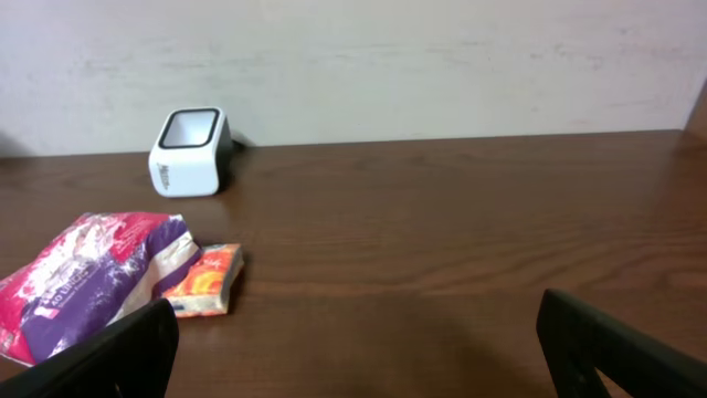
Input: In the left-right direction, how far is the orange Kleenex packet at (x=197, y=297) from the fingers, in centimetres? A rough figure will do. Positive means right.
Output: -13
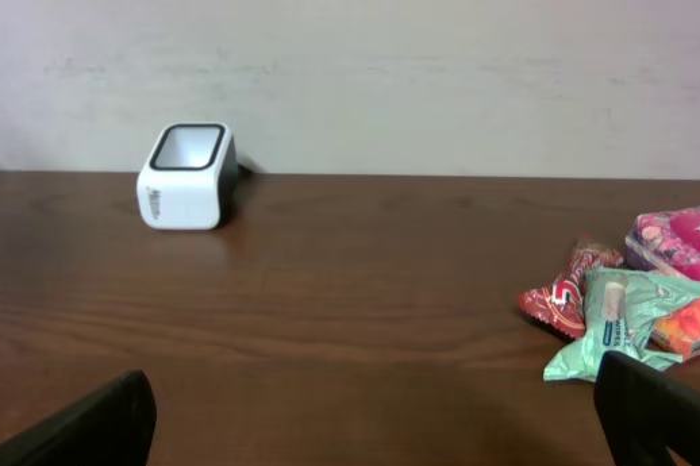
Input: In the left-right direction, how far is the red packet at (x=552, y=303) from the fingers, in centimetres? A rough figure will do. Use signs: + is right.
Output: +14
